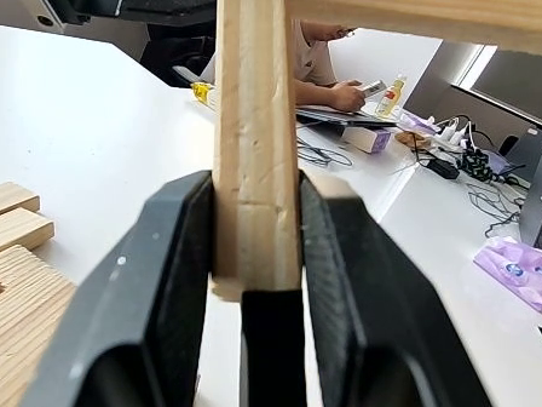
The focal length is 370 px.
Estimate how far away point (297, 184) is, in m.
0.097
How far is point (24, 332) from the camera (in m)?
0.233
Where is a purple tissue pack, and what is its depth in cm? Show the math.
Position in the image: (529, 271)
Edges: (508, 287), (537, 248)
Size in the image = √((537 − 508)² + (287 − 248)²) = 49 px
Actual size ≈ 8.0 cm
Distance = focal length × actual size ÷ size in the image = 370 × 8.0 ÷ 49 = 60.4 cm
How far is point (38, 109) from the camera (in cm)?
51.3
